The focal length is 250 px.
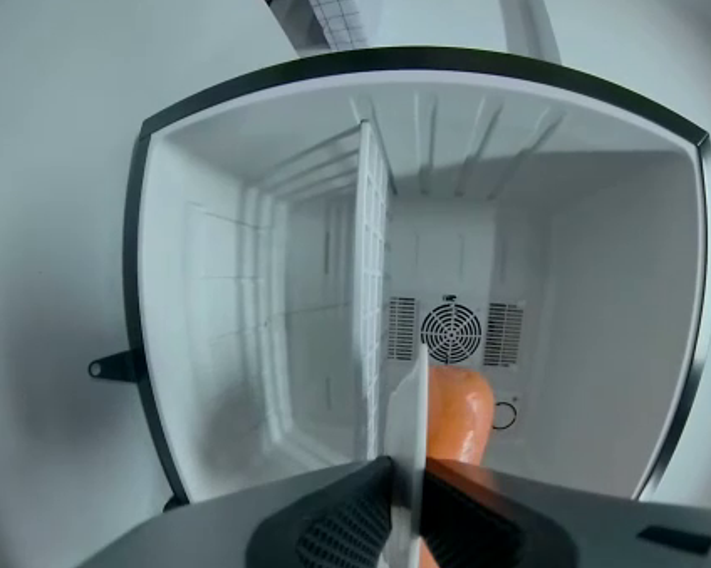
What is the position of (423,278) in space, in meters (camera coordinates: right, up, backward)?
(0.088, 0.008, -0.324)

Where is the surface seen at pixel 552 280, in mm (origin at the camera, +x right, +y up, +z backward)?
(253, 14, -271)

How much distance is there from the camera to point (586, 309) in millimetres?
196

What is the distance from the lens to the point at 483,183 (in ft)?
0.813

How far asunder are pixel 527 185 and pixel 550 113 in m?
0.119

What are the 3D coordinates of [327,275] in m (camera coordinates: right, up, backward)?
(-0.038, 0.012, -0.358)

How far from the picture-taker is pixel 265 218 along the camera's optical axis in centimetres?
33.2

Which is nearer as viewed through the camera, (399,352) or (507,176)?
(507,176)

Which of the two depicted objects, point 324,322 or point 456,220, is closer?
point 456,220

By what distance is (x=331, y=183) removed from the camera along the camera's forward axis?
0.934 feet

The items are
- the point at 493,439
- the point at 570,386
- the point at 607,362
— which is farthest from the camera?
the point at 493,439

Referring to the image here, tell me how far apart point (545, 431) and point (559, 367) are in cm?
8.4

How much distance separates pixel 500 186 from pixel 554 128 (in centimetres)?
11.6

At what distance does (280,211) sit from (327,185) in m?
0.094

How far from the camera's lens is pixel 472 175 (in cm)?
23.6

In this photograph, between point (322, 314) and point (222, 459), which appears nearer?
point (222, 459)

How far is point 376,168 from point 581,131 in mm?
155

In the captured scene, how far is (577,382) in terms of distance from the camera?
18.7 centimetres

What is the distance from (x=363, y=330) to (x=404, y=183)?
18.8 centimetres

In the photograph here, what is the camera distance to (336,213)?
0.351 m

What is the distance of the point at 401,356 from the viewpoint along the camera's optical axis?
329mm

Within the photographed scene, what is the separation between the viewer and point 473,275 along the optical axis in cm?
30.8

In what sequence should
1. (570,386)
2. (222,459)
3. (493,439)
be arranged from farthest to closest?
(493,439) > (222,459) > (570,386)
